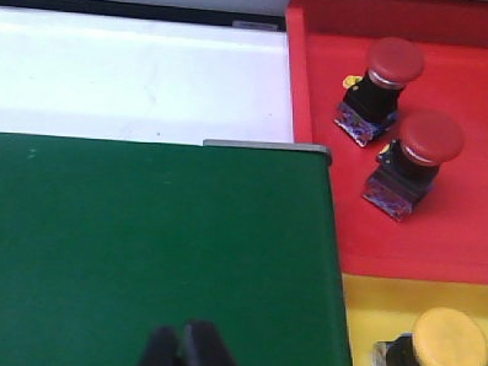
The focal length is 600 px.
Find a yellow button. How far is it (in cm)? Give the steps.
Pixel: (449, 343)
Endpoints: (413, 343), (487, 343)
Size in pixels = 487 - 413 = 74 px
Physical size ~ 3.7 cm
Distance from the camera = focal length * physical size / size in pixels = 600 * 3.7 / 74 = 30.0 cm
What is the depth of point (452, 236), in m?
0.417
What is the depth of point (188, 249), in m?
0.328
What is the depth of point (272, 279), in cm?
32.3
